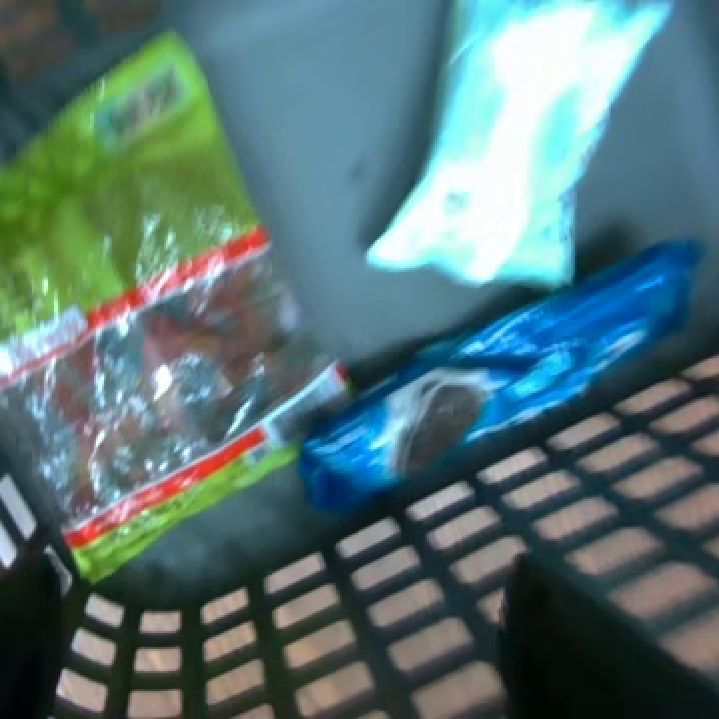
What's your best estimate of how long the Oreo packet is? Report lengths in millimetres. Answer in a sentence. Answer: The span of the Oreo packet along its longest direction is 185 mm.
